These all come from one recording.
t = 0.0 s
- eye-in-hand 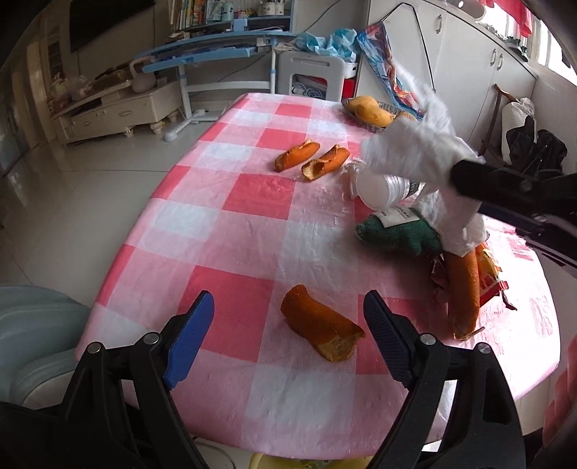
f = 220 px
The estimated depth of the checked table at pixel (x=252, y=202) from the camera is 18.5 centimetres.
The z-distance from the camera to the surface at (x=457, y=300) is 11.3 centimetres.
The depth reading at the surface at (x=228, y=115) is 29.5 centimetres.
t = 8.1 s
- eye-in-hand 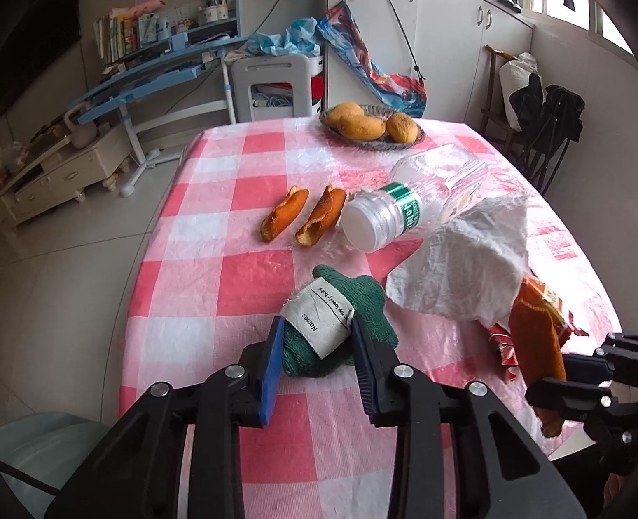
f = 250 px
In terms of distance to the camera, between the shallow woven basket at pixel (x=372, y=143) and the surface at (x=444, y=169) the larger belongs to the shallow woven basket at pixel (x=372, y=143).
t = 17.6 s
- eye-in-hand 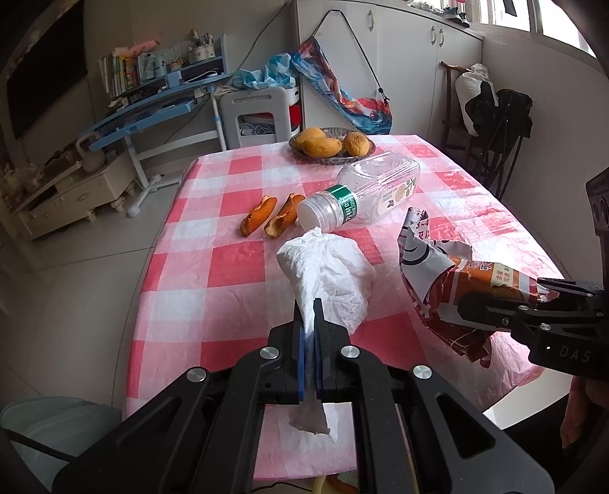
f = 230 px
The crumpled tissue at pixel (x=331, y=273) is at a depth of 14.6 centimetres.
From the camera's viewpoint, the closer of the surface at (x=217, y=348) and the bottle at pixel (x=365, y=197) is the surface at (x=217, y=348).
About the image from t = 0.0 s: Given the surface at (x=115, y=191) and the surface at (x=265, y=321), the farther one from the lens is the surface at (x=115, y=191).
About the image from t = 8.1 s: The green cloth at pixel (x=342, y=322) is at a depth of 12.0 centimetres.
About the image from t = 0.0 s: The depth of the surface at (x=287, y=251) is 15.6 centimetres.
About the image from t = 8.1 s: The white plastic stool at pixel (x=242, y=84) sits 87.0 centimetres from the camera.
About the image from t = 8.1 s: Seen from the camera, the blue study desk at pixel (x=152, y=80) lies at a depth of 56.8 centimetres.
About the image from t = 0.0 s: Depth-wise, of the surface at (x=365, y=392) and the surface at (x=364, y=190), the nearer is the surface at (x=365, y=392).
